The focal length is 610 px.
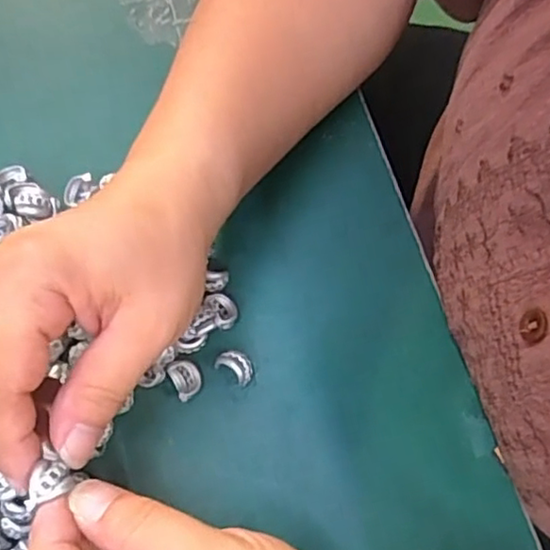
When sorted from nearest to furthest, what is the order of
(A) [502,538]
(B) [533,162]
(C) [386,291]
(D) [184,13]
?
1. (B) [533,162]
2. (A) [502,538]
3. (C) [386,291]
4. (D) [184,13]

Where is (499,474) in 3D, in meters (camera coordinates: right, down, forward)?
(0.103, 0.091, 0.270)

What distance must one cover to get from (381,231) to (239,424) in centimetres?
11.8

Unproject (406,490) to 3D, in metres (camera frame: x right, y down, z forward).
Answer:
(0.060, 0.098, 0.271)

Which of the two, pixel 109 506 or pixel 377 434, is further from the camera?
pixel 377 434

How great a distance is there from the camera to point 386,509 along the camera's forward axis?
269 mm

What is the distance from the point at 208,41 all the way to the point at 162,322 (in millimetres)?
123

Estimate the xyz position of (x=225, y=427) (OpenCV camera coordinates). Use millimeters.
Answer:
(-23, 71, 283)

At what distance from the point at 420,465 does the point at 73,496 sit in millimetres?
154

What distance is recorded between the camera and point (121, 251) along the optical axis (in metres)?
0.208

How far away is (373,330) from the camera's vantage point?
294 mm

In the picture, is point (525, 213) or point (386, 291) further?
point (386, 291)

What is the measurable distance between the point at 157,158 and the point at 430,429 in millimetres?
168

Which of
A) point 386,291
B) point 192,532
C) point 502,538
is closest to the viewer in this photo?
point 192,532

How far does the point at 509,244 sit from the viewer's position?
0.237m

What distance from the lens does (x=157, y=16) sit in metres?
0.351

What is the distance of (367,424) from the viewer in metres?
0.280

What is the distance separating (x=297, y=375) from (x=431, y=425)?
67 millimetres

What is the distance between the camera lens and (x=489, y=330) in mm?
249

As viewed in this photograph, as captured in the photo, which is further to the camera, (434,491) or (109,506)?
(434,491)

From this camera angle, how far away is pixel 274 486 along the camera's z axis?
273 mm

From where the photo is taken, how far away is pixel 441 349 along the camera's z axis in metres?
0.288

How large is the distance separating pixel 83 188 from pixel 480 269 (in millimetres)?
195
